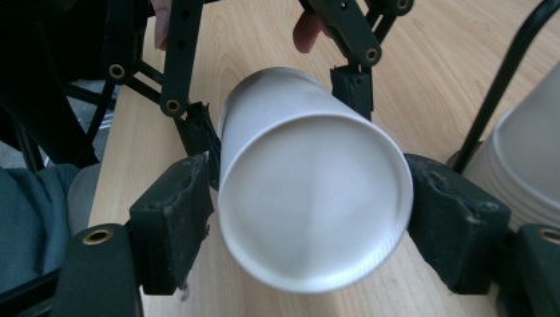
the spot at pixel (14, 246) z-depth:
20.9 centimeters
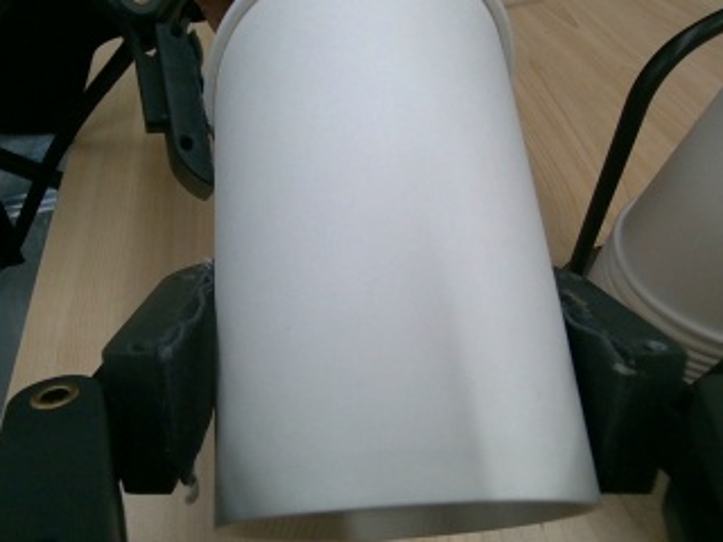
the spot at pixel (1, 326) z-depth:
26.8 centimeters
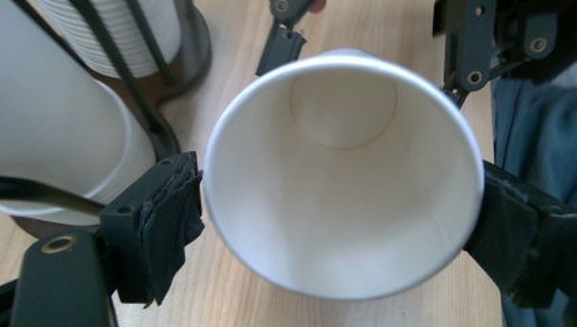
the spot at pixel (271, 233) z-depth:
9.7 centimeters
